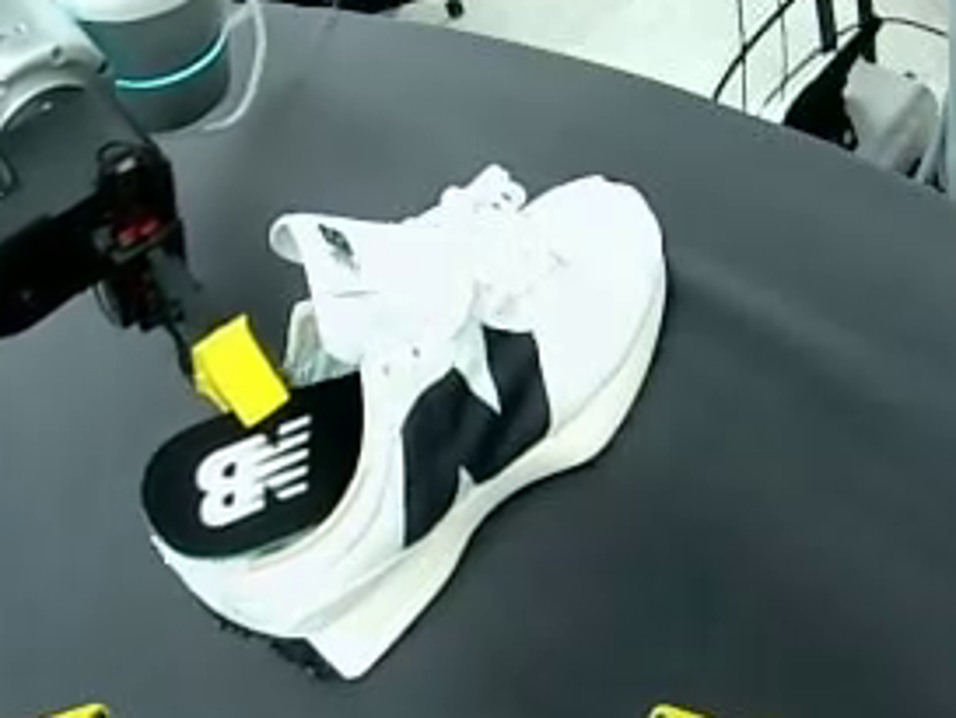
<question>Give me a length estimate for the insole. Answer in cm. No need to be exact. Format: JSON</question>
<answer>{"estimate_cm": 9}</answer>
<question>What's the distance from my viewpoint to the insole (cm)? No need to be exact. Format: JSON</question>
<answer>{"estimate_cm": 29}</answer>
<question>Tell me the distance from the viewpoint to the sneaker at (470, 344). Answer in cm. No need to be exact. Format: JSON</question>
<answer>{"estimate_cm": 31}</answer>
